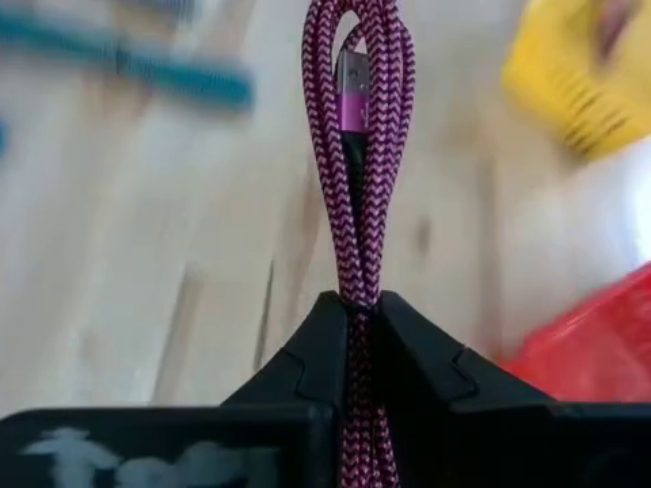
Which has the larger depth value, the spot at pixel (563,247) or the spot at pixel (129,290)? Answer in JSON.
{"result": "spot at pixel (563,247)"}

The spot at pixel (517,361) is how far from the spot at pixel (83,330)? I need it in m. Answer in JSON.
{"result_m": 0.217}

How far does the spot at pixel (83,330) lie from the point of view of this shot? I need it in m. Answer in JSON.
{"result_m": 0.206}

What is the distance between the camera and the spot at pixel (517,361)? I need it in m. Answer in JSON.
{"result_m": 0.231}

Report the depth value at the spot at pixel (556,350). I need it in m. Answer in JSON.
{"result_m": 0.240}

In this picture, how far from the camera is the spot at pixel (190,144)? I need it in m. Answer in JSON.
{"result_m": 0.255}

How far apart are the spot at pixel (563,247) and the spot at pixel (190,144) in real space, point to point? I need it in m. Answer in JSON.
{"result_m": 0.233}

